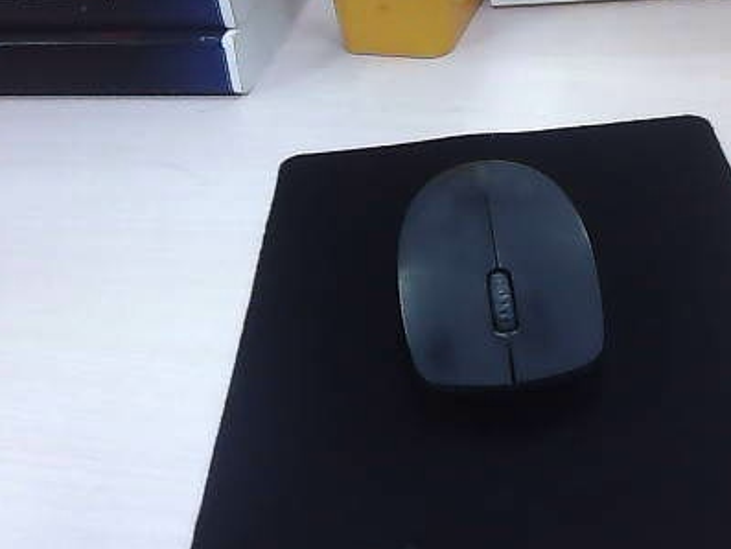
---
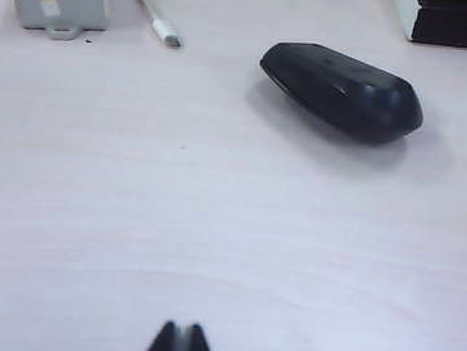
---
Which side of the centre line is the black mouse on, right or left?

Right.

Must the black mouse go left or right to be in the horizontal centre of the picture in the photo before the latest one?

Left.

